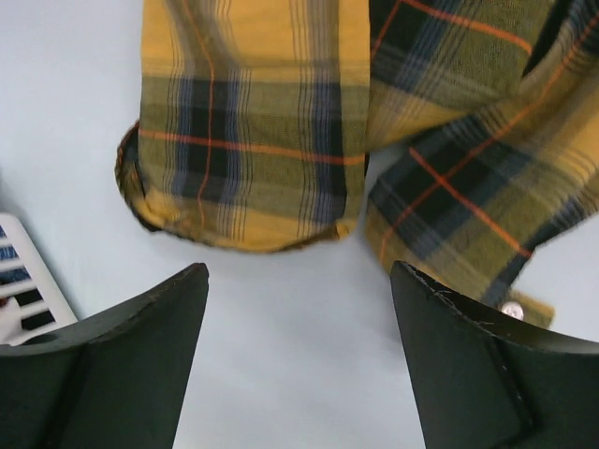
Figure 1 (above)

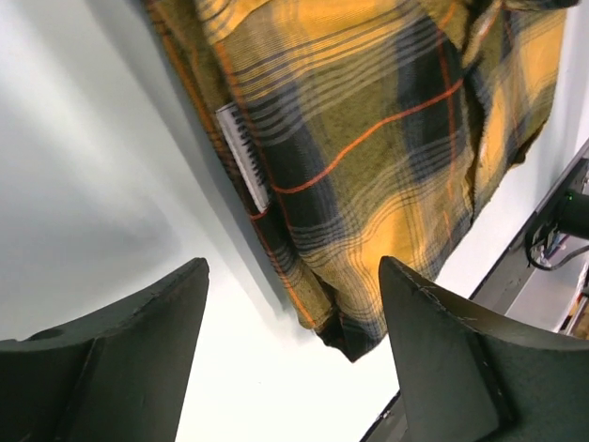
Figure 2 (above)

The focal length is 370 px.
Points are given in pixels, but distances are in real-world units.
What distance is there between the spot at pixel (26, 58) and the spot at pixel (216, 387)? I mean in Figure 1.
0.338 m
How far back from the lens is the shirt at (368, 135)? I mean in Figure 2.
0.157 m
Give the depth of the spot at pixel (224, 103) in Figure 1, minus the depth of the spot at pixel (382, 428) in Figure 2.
-0.138 m
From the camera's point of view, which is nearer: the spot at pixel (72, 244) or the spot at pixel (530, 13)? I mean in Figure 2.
The spot at pixel (72, 244)
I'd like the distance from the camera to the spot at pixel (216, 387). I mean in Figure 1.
0.306 m
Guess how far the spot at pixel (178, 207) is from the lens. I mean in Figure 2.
0.148 m
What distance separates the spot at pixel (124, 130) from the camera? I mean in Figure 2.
0.127 m
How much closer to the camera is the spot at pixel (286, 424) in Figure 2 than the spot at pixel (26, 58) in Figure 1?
0.075 m
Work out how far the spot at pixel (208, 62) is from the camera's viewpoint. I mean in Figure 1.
0.218 m
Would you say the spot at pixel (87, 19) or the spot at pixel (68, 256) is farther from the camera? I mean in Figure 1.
The spot at pixel (68, 256)
